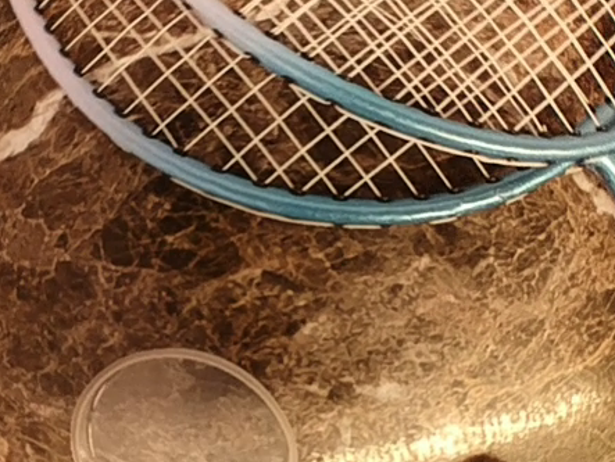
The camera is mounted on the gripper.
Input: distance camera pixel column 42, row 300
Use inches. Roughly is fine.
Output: roughly 5 in
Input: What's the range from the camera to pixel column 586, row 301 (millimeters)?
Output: roughly 130 mm
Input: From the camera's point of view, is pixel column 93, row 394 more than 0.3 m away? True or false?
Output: false
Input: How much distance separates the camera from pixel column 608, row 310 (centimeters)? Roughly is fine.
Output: roughly 13 cm
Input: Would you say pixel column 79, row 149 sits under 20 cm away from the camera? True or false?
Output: true
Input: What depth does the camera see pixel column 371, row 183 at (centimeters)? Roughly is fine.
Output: roughly 12 cm
